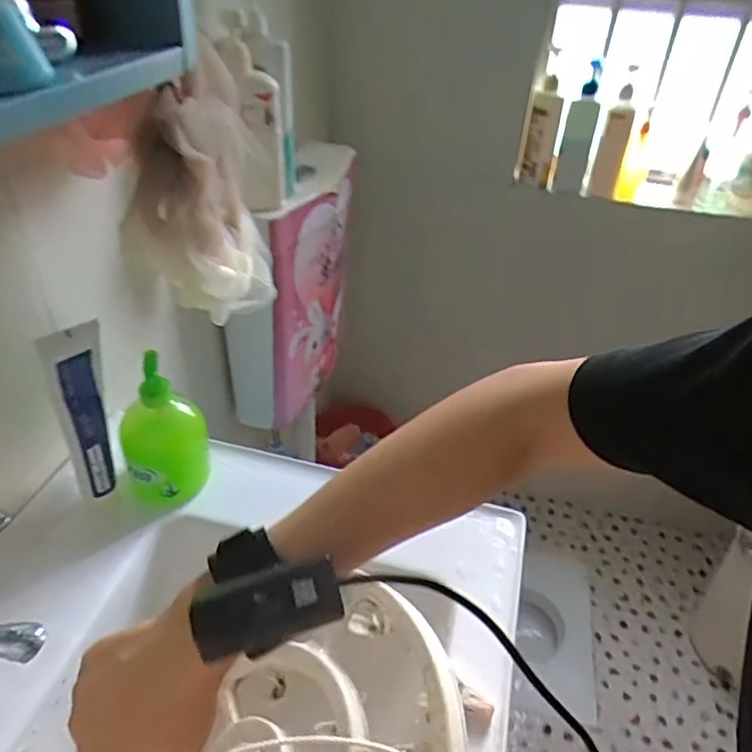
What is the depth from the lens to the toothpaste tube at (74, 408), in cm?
55.2
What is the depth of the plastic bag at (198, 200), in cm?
54.6
